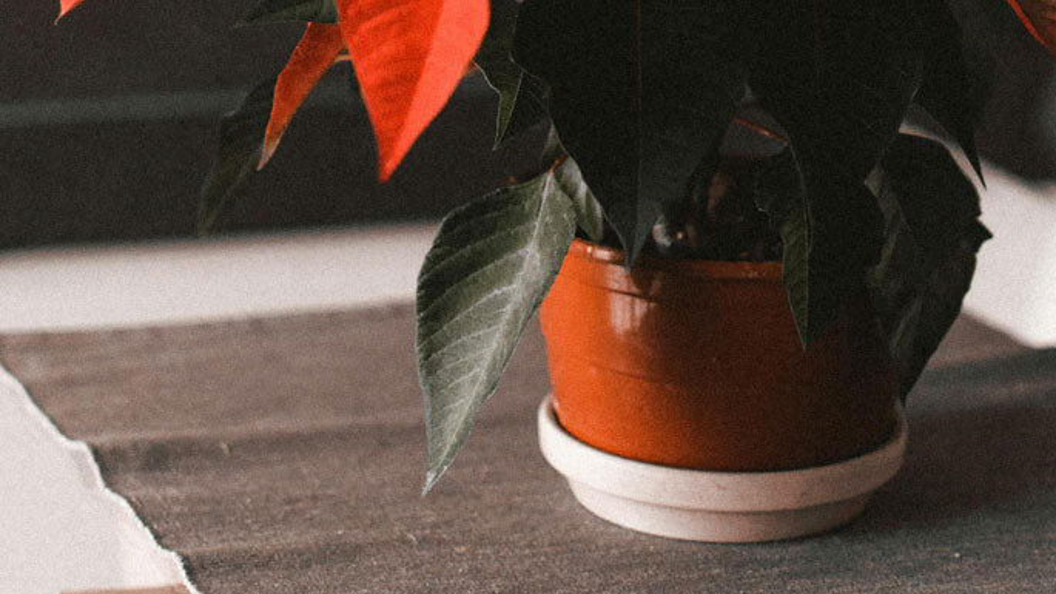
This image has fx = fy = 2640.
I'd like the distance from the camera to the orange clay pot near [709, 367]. 100.6 cm from the camera.
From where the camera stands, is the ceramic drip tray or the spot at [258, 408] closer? The closer one is the ceramic drip tray.
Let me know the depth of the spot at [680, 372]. It's roughly 101.0 cm from the lens.
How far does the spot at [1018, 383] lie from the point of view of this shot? Depth: 123.3 cm.
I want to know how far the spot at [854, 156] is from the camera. Maybe 92.7 cm.
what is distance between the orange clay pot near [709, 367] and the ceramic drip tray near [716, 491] It comes to 4.7 cm.
